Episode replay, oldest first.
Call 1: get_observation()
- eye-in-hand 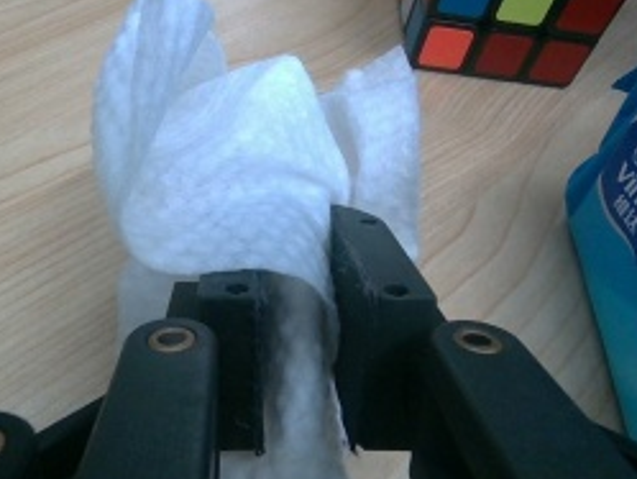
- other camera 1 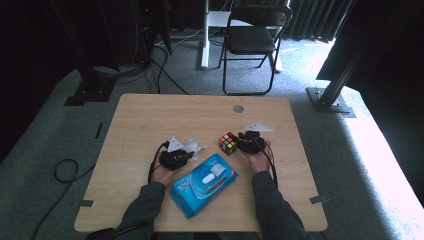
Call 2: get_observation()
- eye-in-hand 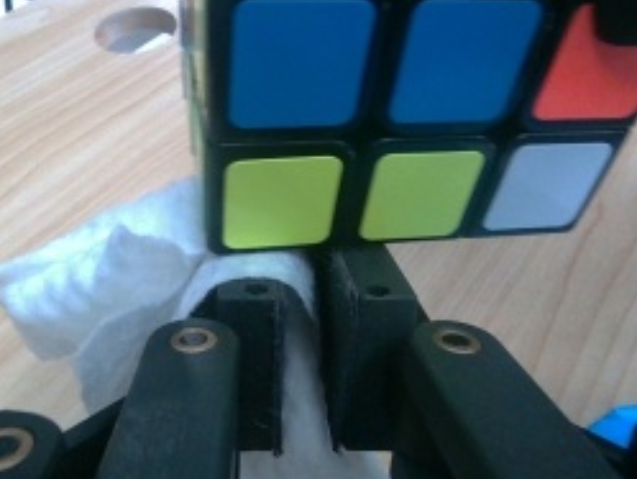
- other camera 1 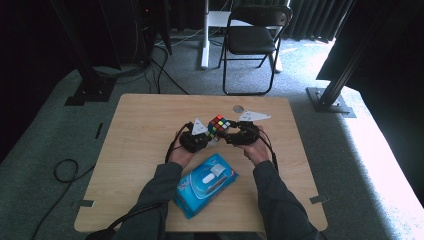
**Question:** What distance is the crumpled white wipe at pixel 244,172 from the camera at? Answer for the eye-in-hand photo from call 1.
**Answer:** approx. 0.090 meters

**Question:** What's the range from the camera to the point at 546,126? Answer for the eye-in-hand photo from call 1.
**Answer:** approx. 0.188 meters

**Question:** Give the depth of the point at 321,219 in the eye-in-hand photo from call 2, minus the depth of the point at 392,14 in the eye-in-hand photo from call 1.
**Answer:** -0.140 meters

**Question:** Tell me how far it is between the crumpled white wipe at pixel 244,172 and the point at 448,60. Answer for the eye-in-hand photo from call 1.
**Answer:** approx. 0.127 meters

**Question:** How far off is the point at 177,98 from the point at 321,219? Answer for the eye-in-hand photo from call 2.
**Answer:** approx. 0.227 meters

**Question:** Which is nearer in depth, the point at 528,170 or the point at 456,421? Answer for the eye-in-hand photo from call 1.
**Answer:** the point at 456,421

